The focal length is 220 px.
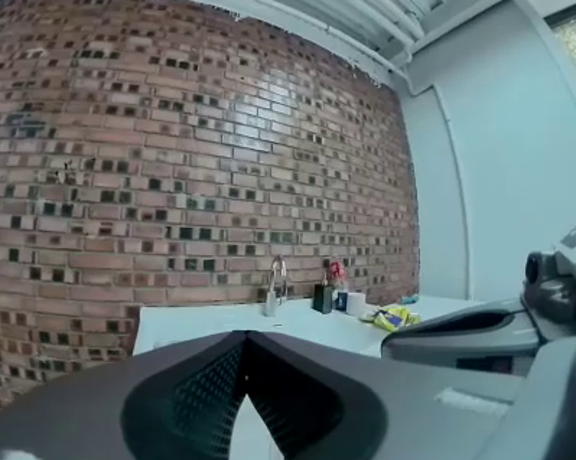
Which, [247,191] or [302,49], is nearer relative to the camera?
[247,191]

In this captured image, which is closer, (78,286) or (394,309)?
(78,286)

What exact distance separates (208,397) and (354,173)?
138.9cm

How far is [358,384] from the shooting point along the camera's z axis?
0.06 meters

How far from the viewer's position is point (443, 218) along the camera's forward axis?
157.1cm

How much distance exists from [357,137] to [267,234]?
93.8 cm

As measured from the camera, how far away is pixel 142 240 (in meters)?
0.68

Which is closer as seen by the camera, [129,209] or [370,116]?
[129,209]

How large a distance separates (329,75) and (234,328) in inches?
63.92

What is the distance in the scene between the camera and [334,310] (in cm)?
102.8

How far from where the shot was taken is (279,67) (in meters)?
1.10

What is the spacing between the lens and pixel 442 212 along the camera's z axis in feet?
5.19

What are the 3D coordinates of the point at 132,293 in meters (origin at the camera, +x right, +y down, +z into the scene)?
(-0.557, 0.241, 0.648)

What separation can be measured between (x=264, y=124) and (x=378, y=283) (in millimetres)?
1161

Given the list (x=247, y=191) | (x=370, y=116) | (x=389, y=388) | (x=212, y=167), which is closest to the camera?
(x=389, y=388)

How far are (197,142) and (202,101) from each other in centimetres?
21.5

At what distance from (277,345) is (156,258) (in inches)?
30.83

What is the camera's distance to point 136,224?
673mm

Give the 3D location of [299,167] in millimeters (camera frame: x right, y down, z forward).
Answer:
(64, -315, 1094)

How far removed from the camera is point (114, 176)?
634mm

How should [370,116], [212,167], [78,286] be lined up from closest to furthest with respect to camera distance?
[78,286], [212,167], [370,116]

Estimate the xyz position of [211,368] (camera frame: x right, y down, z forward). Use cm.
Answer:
(-2.6, 5.1, 6.9)

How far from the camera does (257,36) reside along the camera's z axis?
1.05m
